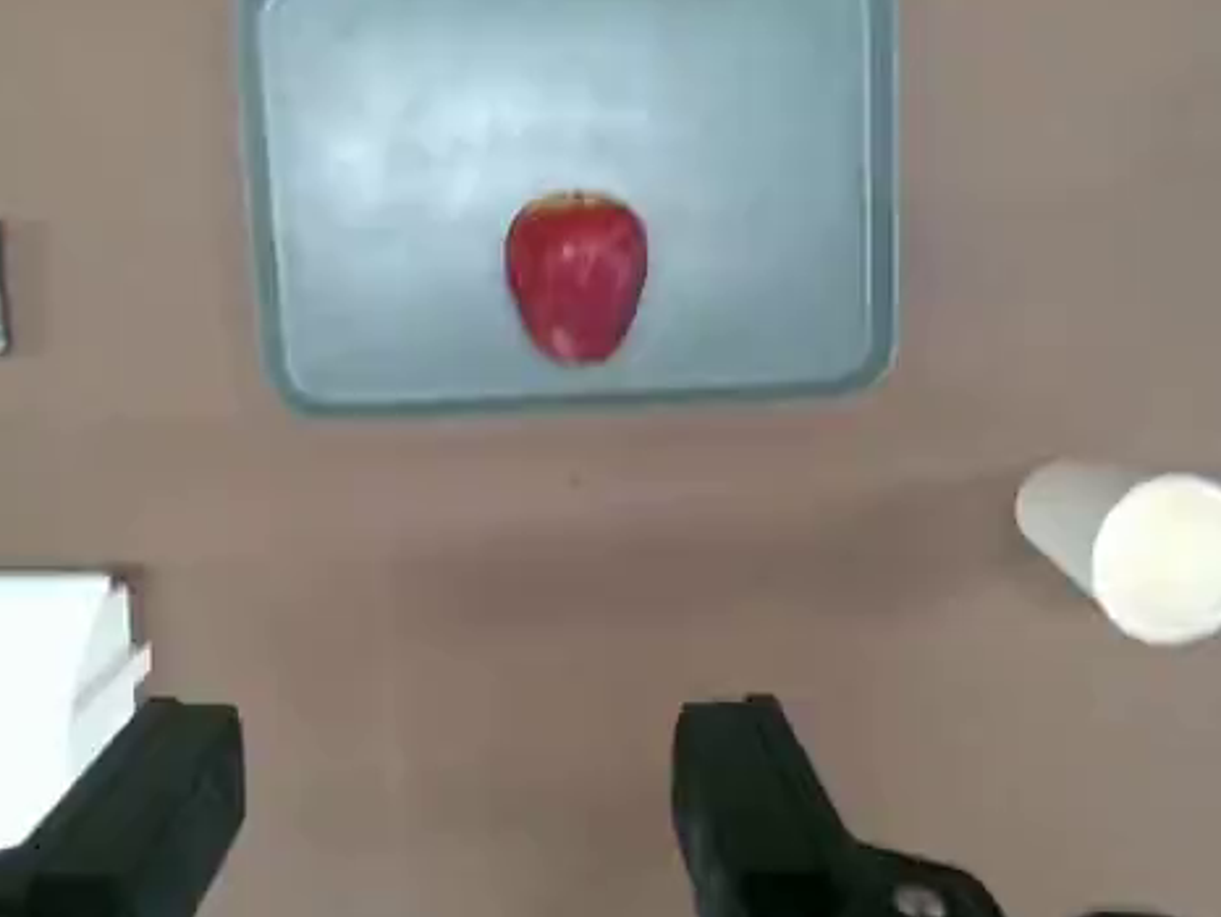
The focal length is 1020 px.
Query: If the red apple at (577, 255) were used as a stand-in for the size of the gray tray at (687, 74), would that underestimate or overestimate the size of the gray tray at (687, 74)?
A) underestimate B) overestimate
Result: A
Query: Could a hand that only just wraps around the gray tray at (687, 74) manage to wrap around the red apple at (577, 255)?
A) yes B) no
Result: A
